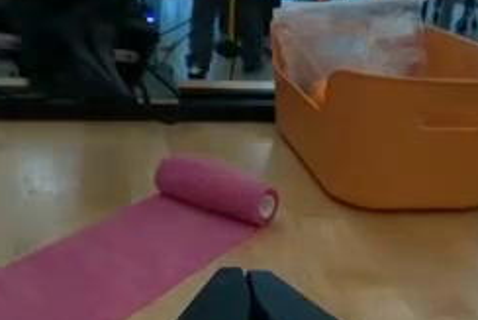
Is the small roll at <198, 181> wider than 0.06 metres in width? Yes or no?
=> No
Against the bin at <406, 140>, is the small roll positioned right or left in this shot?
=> Left
